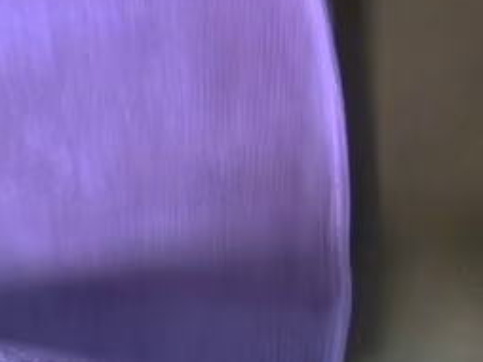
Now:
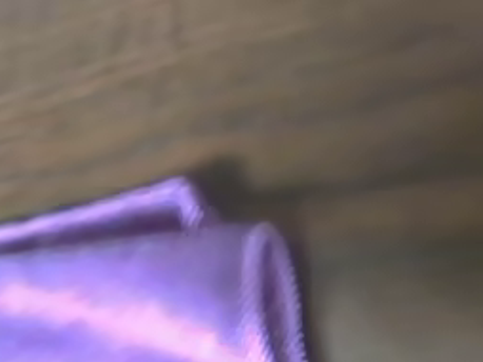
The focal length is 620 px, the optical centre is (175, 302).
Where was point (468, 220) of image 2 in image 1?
out of view
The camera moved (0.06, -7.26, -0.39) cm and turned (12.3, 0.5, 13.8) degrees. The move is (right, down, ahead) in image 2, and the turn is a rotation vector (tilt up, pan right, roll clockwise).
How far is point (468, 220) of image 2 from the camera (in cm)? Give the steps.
In image 1: out of view, so can't triangulate
Estimated depth ≈ 17.3 cm
